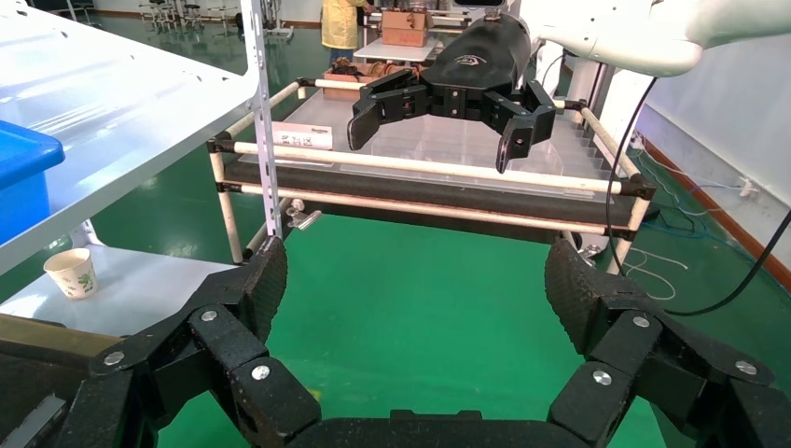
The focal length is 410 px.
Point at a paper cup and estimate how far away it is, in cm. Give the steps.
Location: (73, 273)
Opposite edges: (63, 251), (79, 299)
Apparent size = sqrt((79 - 63)^2 + (299 - 251)^2) = 51 px
True size ≈ 9.8 cm
Distance from the camera = focal length * true size / apparent size = 410 * 9.8 / 51 = 78.8 cm
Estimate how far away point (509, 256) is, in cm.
78.4
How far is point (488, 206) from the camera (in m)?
1.02
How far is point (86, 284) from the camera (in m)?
0.79
